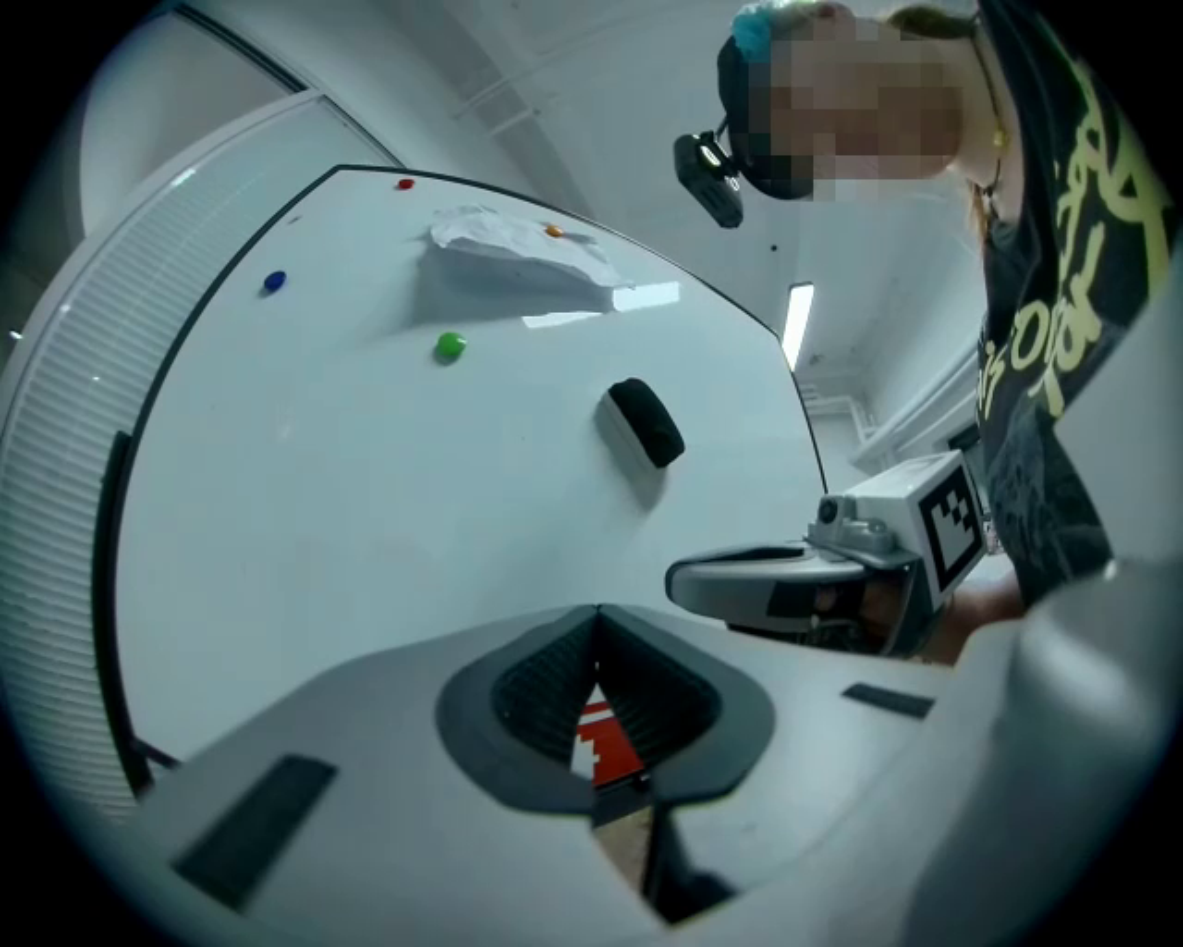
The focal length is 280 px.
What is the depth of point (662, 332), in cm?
43.8
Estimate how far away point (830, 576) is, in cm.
10.3
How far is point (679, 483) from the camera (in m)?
0.347
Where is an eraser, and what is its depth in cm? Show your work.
Pixel: (647, 418)
Edge pixels: (624, 382), (674, 459)
Span in the image = √((674 − 624)² + (459 − 382)²) = 92 px
Actual span ≈ 11.0 cm
Distance from the camera = focal length × actual span ÷ span in the image = 280 × 11.0 ÷ 92 = 33.5 cm
